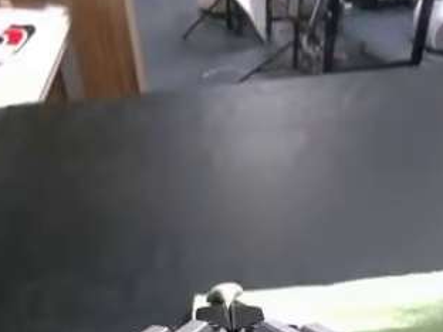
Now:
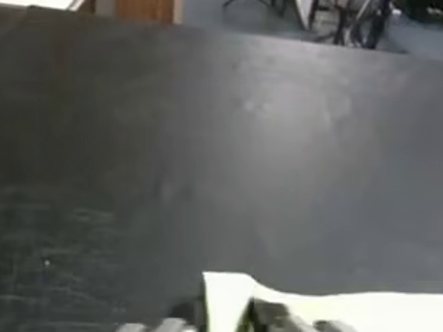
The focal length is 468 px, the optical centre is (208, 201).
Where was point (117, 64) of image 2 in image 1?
[95, 145]
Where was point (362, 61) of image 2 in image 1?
[312, 90]
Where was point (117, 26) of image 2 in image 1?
[87, 107]
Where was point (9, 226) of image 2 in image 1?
[35, 320]
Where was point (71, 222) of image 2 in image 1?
[86, 304]
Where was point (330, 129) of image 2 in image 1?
[292, 164]
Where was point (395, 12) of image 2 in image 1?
[347, 6]
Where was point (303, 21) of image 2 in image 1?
[261, 36]
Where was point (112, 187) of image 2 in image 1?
[114, 264]
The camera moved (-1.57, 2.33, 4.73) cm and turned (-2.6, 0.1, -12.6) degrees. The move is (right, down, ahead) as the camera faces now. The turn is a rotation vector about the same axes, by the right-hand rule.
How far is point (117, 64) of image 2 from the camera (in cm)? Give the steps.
Same point in image 1: (95, 145)
Lens distortion: small
Corrected for the turn = (95, 145) rotated by (2.6, -0.1, 12.6) degrees = (111, 100)
Disparity in y = 100 − 64 = 36 px
Pixels from centre = 100 − 201 = -101 px
Depth = (focal length × move down − pixels from centre × move ahead) / disparity = (468 × 2.33 − (-101) × 4.73) / 36 = (1090.44 − (-477.73)) / 36 = 1568.17 / 36 = 43.6 cm
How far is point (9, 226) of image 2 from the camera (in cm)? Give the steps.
Same point in image 1: (35, 320)
Lens distortion: small
Corrected for the turn = (35, 320) rotated by (2.6, -0.1, 12.6) degrees = (16, 258)
Disparity in y = 258 − 226 = 32 px
Pixels from centre = 258 − 201 = 57 px
Depth = (focal length × move down − pixels from centre × move ahead) / disparity = (468 × 2.33 − 57 × 4.73) / 32 = (1090.44 − 269.61) / 32 = 820.83 / 32 = 25.7 cm
